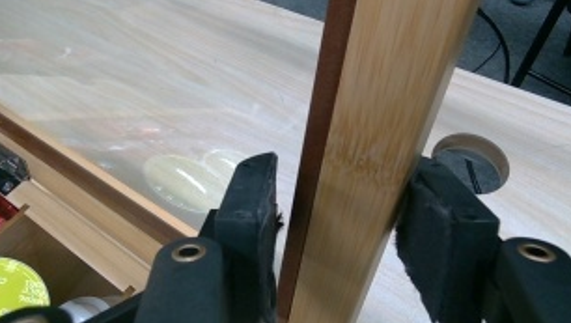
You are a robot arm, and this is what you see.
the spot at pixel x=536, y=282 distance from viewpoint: 59 millimetres
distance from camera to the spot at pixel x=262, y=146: 290 millimetres
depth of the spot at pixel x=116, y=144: 302 millimetres
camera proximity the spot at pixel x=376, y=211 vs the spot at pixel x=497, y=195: the spot at pixel x=376, y=211
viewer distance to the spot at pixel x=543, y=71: 1189 millimetres
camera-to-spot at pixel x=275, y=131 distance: 297 millimetres
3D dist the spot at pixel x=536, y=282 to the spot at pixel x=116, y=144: 294 millimetres
